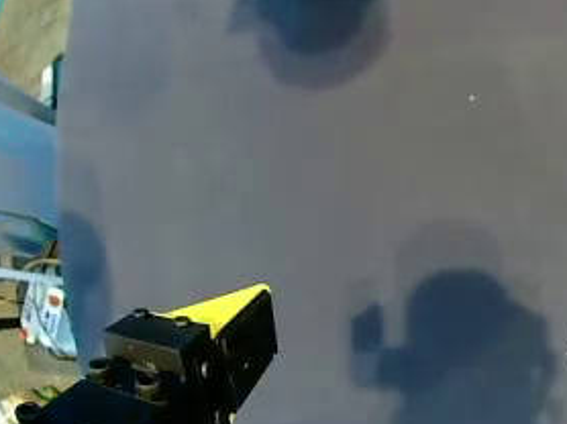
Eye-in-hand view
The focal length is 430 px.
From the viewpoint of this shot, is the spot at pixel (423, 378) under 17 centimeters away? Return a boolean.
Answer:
false
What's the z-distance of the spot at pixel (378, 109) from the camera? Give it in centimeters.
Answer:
About 29.1 centimeters from the camera.
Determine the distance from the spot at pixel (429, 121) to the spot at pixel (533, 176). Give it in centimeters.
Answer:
8.1 centimeters
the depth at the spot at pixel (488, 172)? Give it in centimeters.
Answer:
About 25.8 centimeters.
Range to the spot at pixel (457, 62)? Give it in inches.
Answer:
The camera is 10.7 inches from the spot at pixel (457, 62).
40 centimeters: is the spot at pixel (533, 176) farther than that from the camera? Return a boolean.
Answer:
false
